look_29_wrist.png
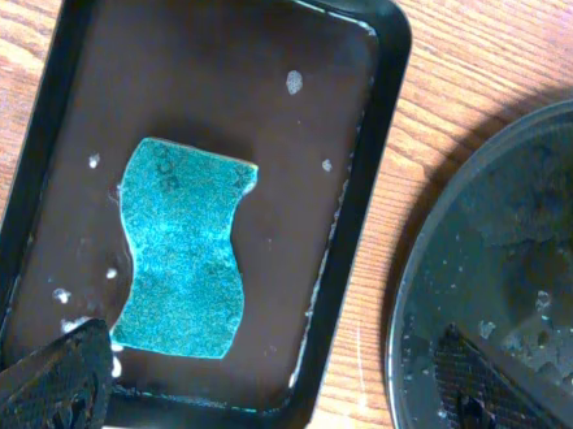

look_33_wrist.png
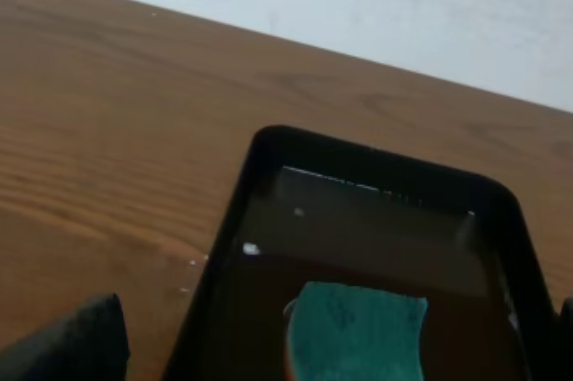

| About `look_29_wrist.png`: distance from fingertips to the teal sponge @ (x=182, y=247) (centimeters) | 17 |
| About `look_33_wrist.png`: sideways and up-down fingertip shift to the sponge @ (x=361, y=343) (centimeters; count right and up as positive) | 1, -13 |
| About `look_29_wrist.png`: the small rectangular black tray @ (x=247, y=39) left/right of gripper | left |
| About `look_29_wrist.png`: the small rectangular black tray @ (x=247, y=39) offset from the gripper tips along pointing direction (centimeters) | 21 |
